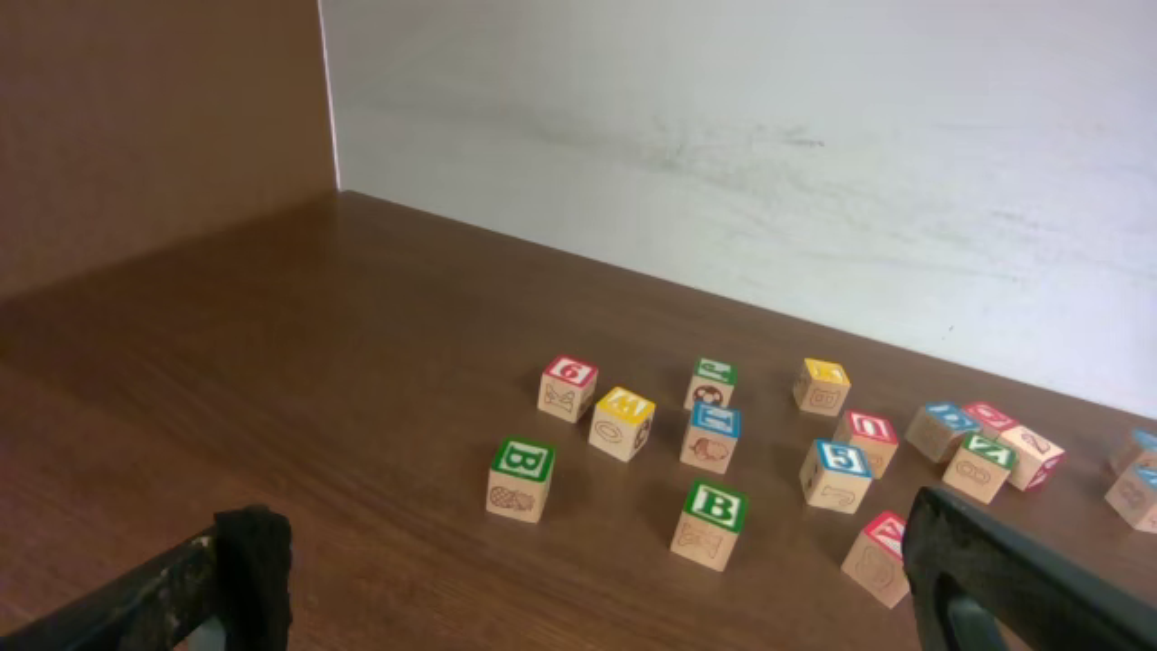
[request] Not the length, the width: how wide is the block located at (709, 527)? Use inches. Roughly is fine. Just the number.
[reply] 1
